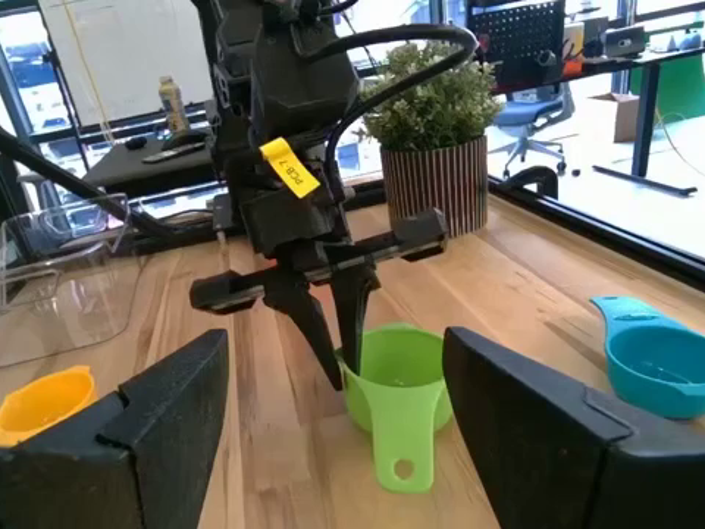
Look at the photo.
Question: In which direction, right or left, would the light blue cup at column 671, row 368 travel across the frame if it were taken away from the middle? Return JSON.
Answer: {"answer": "right"}

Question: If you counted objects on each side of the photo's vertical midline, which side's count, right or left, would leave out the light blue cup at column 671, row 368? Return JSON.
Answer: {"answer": "left"}

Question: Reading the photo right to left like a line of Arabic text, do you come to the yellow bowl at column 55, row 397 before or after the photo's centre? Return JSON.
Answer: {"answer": "after"}

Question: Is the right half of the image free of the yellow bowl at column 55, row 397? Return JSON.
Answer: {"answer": "yes"}

